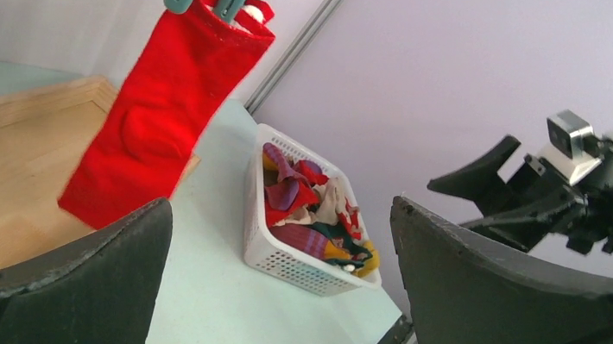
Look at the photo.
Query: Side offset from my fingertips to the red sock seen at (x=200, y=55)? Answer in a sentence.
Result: The side offset from the fingertips to the red sock seen at (x=200, y=55) works out to 2.2 inches left.
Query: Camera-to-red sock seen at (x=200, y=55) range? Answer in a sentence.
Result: From the viewpoint of this photo, the red sock seen at (x=200, y=55) is 10.1 inches away.
